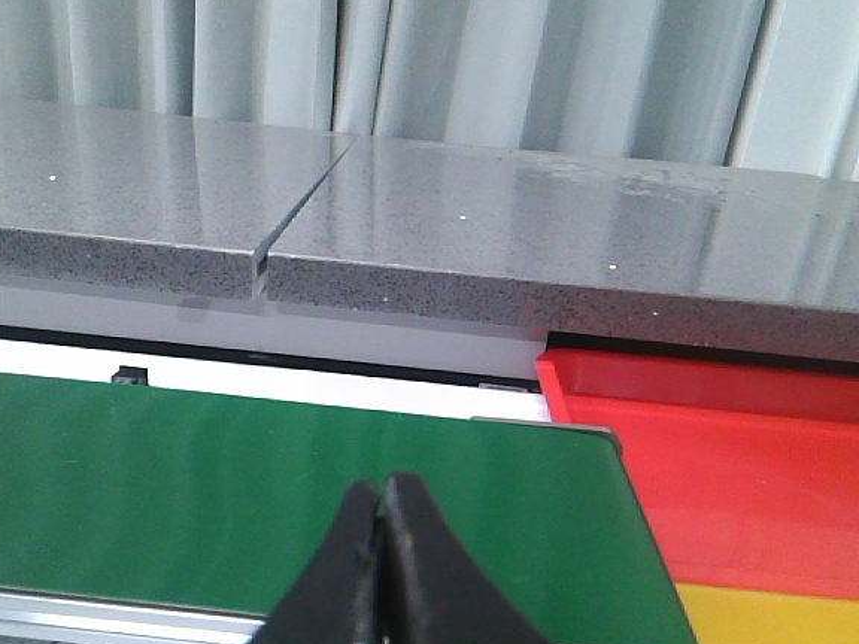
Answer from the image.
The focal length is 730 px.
> State the gripper-frame displacement from the fingertips to the yellow tray at (785, 643). Measure in inches. Tell me briefly.
About 7.2 inches to the right, 7.1 inches down and 6.8 inches forward.
